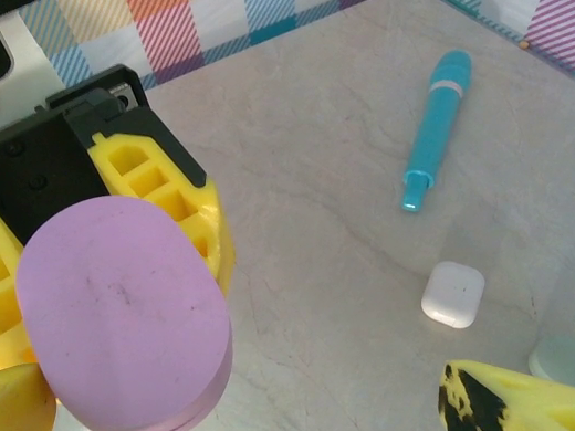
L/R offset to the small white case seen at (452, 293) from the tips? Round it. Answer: Right 18cm.
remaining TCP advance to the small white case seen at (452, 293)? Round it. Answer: 24cm.
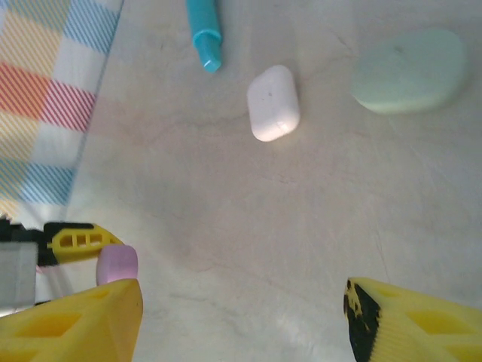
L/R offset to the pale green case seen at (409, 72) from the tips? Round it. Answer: Right 9cm.
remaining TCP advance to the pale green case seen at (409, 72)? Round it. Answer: 10cm.
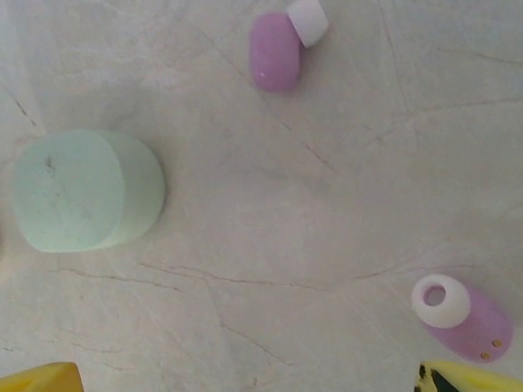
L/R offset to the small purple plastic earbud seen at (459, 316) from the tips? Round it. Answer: Right 5cm.
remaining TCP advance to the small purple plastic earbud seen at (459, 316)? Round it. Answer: 2cm.
